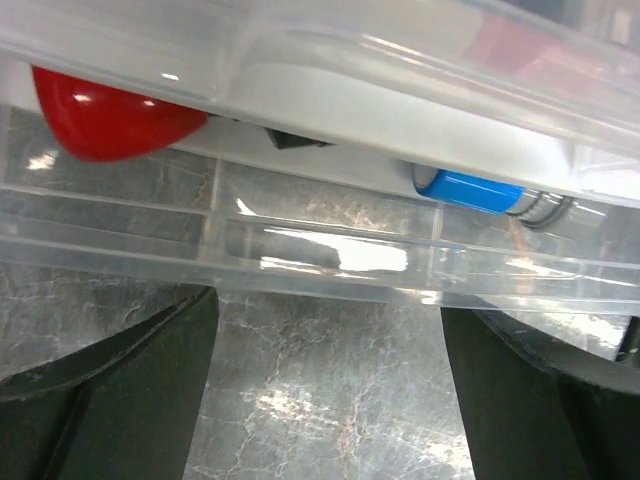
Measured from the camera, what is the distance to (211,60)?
0.078 m

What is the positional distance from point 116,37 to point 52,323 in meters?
0.105

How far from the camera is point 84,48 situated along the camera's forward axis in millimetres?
72

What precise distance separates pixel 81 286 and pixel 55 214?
24 millimetres

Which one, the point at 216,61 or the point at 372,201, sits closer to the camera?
the point at 216,61

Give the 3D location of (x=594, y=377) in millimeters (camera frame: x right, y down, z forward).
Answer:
(46, 23, 70)

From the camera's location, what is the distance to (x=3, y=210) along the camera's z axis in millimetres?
136

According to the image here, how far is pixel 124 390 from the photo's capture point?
83 mm

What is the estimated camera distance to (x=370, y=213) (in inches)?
6.58

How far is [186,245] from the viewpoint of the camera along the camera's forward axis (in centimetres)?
15.0

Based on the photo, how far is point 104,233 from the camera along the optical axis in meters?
0.143

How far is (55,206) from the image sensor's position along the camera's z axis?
139 millimetres

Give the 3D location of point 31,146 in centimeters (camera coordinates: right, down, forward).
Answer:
(-8.9, -2.9, 13.6)

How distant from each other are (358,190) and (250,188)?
41mm

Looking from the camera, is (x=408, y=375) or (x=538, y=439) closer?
(x=538, y=439)

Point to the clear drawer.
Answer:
[324,251]

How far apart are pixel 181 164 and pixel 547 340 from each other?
12.1cm
